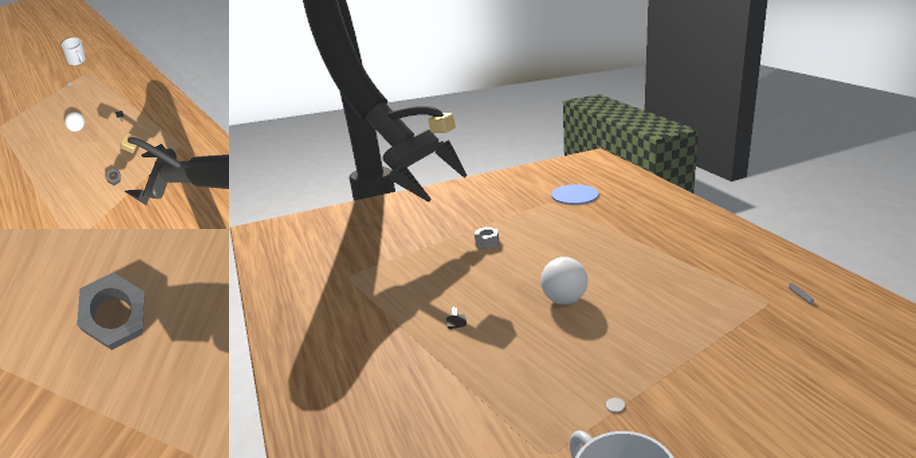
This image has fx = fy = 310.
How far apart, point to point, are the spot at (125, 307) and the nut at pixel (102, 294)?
2.0cm
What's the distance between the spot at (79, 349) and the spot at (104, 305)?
3.3cm
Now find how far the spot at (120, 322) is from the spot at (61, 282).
4.8cm
